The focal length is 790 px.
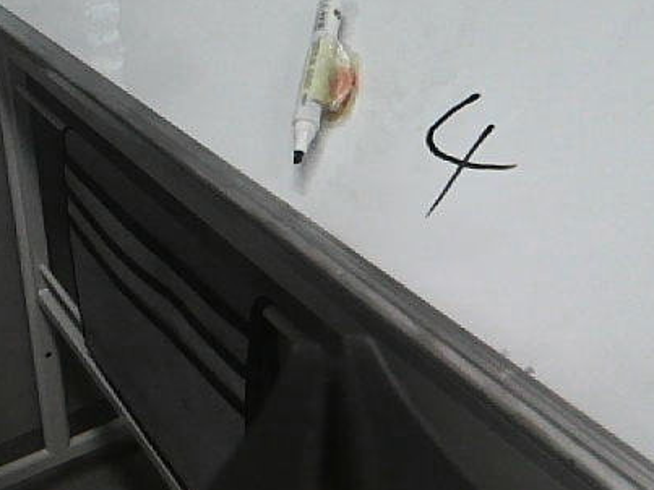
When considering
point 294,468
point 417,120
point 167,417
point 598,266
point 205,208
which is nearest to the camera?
point 294,468

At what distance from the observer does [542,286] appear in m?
0.349

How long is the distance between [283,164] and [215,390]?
11.52 inches

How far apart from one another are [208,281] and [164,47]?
0.620ft

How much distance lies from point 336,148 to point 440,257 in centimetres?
10.7

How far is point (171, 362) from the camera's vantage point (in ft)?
2.538

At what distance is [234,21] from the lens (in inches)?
22.50

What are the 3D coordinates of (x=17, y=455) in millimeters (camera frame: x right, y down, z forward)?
(-515, 347, 1366)

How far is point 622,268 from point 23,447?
1257 mm

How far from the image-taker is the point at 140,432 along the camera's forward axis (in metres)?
0.925

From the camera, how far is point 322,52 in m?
0.462

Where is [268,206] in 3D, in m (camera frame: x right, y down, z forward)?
(-0.034, -0.022, 0.464)

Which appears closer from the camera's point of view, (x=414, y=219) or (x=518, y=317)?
(x=518, y=317)

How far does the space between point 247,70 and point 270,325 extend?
18.6cm

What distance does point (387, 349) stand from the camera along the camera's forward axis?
0.395m

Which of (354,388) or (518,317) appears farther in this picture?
(518,317)

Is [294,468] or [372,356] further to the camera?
[372,356]

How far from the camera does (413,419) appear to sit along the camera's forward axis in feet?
0.299

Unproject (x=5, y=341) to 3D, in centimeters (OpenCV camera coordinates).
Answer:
(-50.2, 14.9, 126.9)

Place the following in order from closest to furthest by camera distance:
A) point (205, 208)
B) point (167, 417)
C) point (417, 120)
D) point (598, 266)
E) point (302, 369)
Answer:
point (302, 369) < point (598, 266) < point (417, 120) < point (205, 208) < point (167, 417)

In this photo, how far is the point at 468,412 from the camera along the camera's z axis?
37.4 cm

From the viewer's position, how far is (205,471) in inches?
30.84

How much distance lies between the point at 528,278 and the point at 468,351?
4.2 cm
